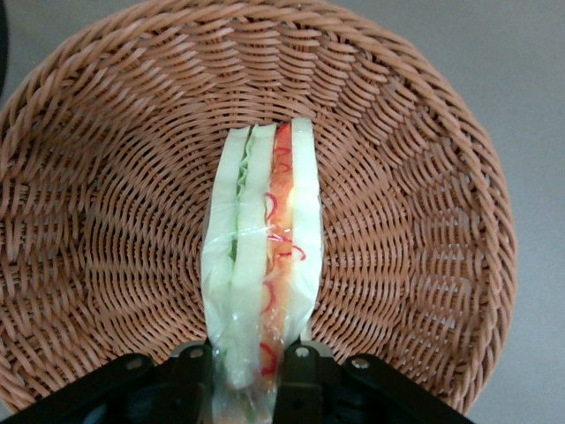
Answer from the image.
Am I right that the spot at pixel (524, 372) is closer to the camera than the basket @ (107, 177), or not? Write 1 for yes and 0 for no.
0

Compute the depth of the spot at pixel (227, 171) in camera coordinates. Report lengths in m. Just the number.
0.166

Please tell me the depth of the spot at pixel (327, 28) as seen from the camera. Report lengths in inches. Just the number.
6.4

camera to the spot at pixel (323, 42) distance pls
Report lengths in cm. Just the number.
17.2

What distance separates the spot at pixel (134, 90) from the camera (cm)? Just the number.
19.0

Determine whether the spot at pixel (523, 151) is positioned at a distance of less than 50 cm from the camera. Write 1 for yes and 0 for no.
1

